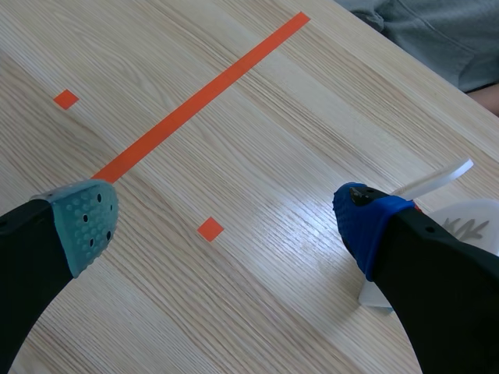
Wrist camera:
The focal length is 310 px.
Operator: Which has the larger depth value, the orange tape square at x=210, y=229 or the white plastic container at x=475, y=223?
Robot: orange tape square
